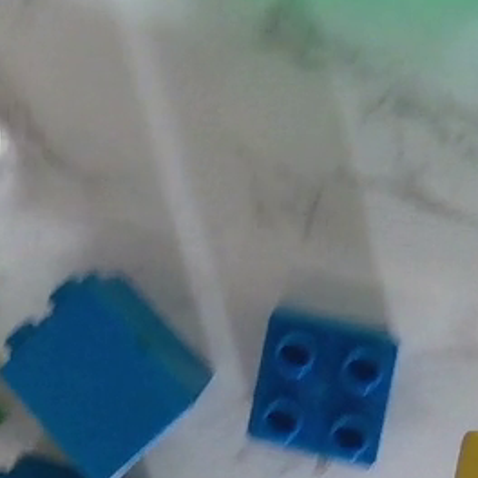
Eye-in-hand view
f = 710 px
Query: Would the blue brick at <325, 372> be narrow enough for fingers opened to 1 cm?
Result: nope
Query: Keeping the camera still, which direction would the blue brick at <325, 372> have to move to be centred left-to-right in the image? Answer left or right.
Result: left
